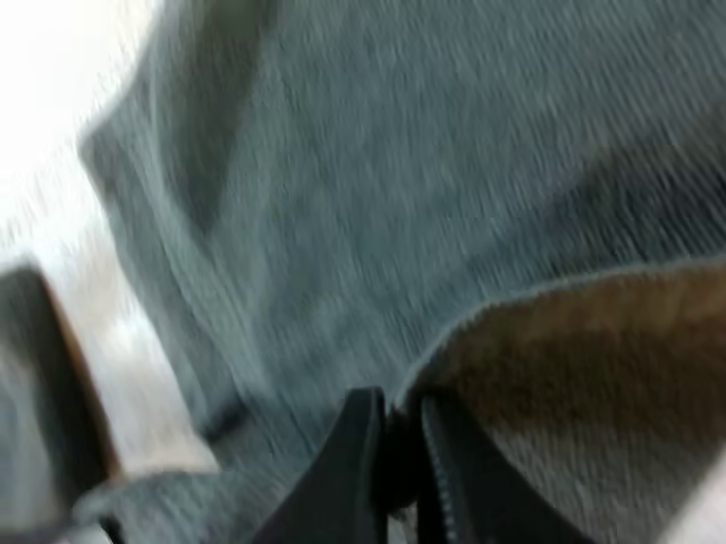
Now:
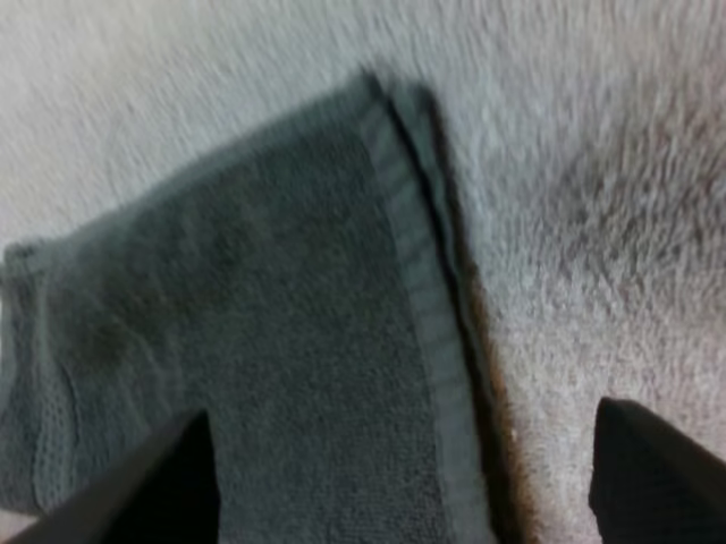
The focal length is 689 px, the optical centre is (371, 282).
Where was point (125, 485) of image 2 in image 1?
on the gripper
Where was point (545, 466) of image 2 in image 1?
out of view
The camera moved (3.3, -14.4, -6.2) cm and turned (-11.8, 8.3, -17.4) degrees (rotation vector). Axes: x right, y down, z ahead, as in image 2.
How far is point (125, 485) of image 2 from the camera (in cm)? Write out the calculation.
In image 1: it moves with the camera, so can't triangulate
Depth ~ 8.1 cm
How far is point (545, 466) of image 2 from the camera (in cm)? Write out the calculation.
In image 1: out of view, so can't triangulate
Depth ~ 16.7 cm
